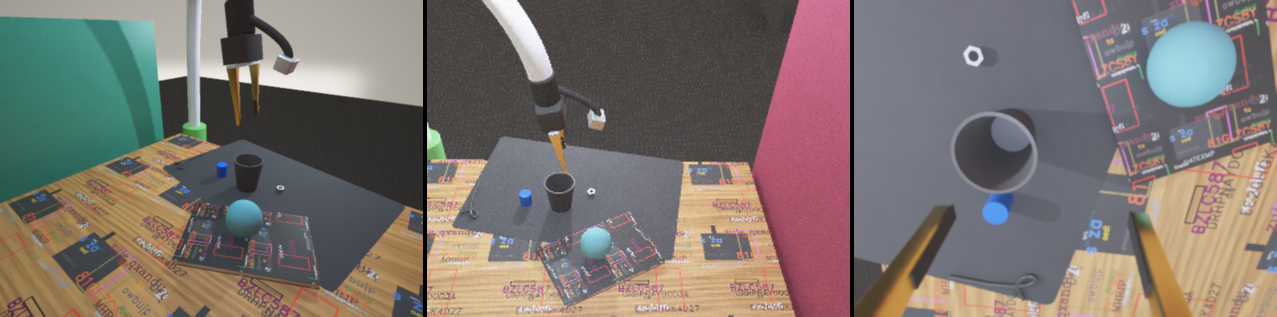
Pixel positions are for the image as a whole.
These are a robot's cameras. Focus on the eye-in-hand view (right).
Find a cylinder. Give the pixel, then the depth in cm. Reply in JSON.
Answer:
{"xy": [997, 207], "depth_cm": 28.8}

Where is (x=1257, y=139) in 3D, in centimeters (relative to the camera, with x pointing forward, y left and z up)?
(28.2, -19.7, 2.0)

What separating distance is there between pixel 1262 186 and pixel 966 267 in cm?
37.2

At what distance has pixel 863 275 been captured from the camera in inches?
48.53

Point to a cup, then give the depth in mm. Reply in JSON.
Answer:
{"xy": [995, 150], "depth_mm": 285}

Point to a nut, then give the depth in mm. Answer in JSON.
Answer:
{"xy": [969, 58], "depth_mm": 263}

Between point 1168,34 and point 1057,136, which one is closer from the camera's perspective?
point 1168,34

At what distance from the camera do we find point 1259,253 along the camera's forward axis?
1.131 feet

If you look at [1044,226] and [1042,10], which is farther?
[1044,226]

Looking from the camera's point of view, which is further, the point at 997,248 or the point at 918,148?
the point at 997,248

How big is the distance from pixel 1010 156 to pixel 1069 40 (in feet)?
0.421

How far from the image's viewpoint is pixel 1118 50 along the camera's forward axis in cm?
25.5

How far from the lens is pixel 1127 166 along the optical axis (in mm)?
294

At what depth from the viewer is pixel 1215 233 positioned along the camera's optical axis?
1.100ft

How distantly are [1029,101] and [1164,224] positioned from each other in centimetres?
21.3

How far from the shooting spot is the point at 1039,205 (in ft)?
1.063

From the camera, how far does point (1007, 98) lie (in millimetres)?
281

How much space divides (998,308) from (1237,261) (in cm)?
32.3

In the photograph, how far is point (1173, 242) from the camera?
34.0cm

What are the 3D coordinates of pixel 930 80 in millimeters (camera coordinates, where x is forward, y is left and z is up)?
(276, 136, 78)

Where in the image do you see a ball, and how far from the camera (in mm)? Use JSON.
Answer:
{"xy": [1191, 63], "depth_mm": 197}

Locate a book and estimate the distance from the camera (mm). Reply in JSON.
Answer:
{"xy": [1161, 125], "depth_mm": 279}
